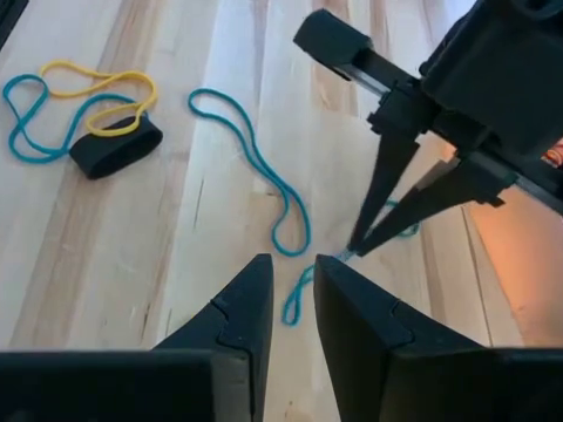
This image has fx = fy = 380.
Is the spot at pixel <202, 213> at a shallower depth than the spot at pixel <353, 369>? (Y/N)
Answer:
N
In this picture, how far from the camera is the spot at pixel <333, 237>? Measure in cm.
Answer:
26.9
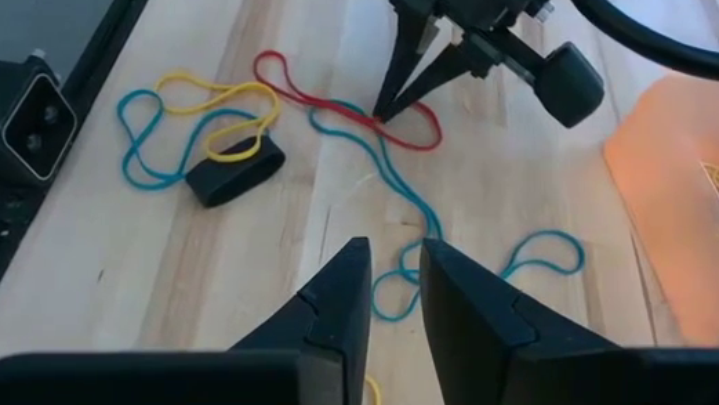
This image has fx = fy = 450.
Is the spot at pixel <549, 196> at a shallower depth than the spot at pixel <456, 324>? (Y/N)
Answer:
N
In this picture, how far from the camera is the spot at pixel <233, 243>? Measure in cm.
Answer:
25.0
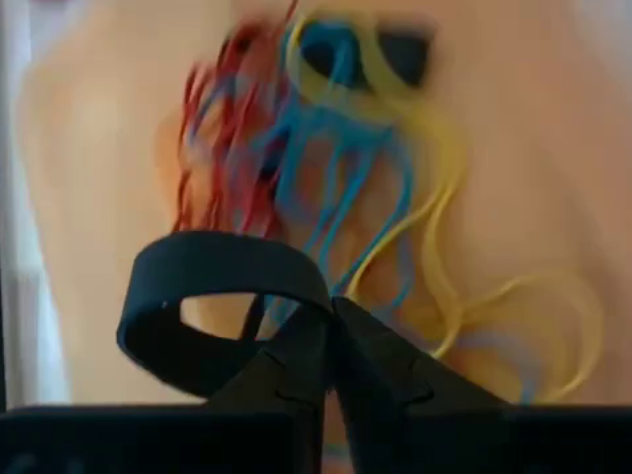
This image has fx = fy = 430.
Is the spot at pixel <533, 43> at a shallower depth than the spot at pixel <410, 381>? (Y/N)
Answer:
N
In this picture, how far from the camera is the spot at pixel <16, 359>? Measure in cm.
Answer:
27.8
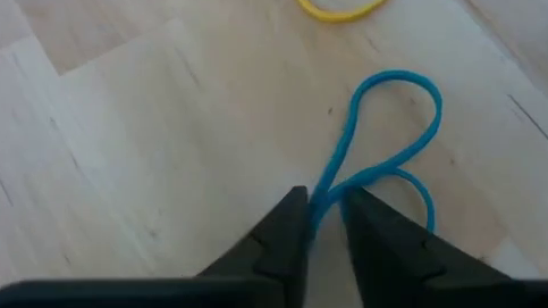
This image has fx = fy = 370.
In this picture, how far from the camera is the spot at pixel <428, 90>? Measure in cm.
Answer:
10.0
